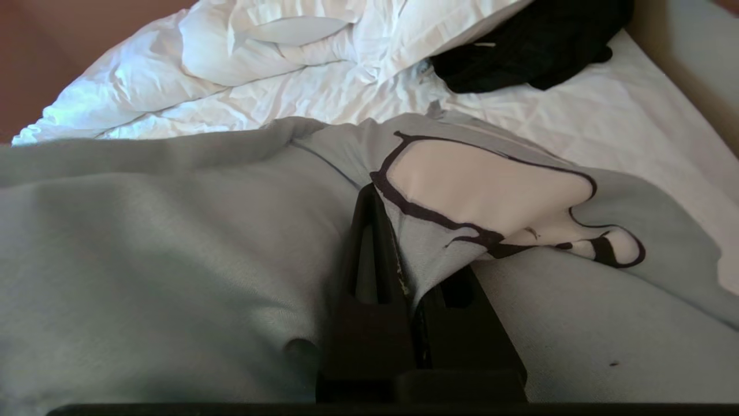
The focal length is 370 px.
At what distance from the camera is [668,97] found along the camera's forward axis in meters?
0.695

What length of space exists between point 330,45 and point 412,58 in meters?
0.397

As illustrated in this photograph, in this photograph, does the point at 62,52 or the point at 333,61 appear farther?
the point at 62,52

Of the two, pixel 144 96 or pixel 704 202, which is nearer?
pixel 704 202

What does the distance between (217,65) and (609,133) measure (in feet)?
3.837

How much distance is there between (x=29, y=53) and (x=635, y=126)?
315.2cm

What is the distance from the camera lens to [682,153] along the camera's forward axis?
59.9 centimetres

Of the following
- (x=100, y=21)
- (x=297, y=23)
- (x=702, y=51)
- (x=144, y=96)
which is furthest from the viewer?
(x=100, y=21)

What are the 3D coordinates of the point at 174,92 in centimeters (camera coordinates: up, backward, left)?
(41.5, -132.5, 68.8)

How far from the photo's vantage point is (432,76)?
0.968 meters

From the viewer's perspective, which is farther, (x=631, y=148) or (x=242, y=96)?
(x=242, y=96)

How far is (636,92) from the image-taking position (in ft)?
2.345

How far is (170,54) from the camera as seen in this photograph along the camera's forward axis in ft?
4.394

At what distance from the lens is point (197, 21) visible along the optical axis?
1329mm

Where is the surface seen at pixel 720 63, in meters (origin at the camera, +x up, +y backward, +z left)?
(0.260, -0.660, -0.628)

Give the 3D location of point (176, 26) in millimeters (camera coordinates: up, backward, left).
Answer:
(700, -1429, 734)

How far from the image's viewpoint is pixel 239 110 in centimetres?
119.7

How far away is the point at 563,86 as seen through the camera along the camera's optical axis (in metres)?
0.785

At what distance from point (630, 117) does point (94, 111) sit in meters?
1.622

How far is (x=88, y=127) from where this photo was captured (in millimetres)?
1373

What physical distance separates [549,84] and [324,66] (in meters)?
0.690

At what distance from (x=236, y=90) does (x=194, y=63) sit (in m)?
0.180

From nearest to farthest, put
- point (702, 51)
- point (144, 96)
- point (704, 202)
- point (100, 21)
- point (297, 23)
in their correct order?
point (704, 202) < point (702, 51) < point (297, 23) < point (144, 96) < point (100, 21)
